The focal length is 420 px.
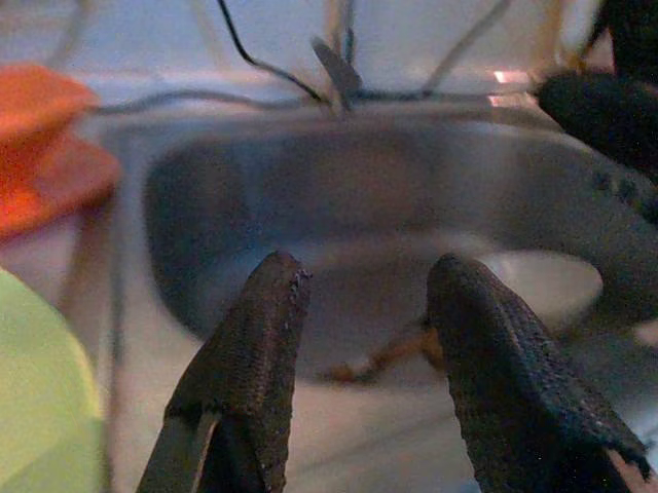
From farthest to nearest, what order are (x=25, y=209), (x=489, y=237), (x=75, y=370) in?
(x=489, y=237) > (x=25, y=209) > (x=75, y=370)

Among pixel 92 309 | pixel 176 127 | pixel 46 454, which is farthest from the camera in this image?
pixel 176 127

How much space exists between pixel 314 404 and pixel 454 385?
6.9 cm

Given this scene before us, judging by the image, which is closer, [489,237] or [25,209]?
[25,209]

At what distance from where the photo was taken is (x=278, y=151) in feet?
1.474

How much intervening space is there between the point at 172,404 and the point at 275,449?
0.018 meters

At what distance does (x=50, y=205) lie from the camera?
235 mm

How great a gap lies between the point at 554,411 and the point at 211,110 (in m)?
0.489

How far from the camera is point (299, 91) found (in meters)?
0.508

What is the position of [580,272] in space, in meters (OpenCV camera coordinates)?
(0.279, 0.026, 0.455)

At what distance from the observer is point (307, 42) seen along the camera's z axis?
1.631ft

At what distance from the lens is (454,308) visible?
85 millimetres

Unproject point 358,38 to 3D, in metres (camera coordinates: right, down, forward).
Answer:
(0.038, -0.270, 0.528)

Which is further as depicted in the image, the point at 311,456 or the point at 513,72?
the point at 513,72

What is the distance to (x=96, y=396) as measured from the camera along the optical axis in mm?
134

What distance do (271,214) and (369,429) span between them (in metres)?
0.368

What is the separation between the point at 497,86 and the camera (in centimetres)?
63.3

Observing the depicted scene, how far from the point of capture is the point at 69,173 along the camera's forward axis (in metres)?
0.264

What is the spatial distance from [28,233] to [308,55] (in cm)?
38.5

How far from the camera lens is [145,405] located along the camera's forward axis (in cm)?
13.6

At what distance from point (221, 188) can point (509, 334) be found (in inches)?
15.45

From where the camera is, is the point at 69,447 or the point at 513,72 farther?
the point at 513,72

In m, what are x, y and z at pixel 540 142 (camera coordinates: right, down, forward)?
(0.257, -0.130, 0.500)
